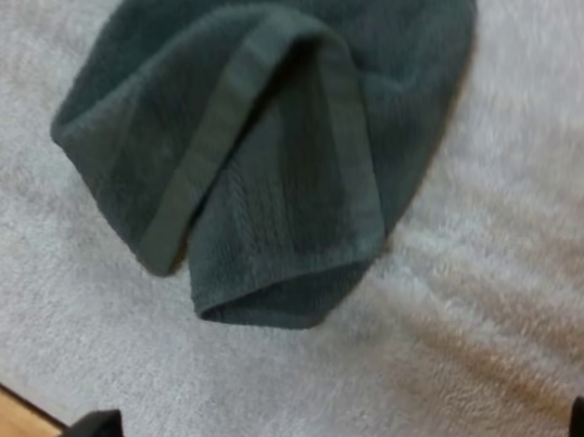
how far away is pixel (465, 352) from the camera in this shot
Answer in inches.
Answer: 12.6 in
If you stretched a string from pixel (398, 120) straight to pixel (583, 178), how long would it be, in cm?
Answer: 9.2 cm
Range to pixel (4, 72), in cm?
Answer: 37.9 cm
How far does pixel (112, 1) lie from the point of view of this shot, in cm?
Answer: 37.0 cm
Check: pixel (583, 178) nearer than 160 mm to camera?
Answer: no
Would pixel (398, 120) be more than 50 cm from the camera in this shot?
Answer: no
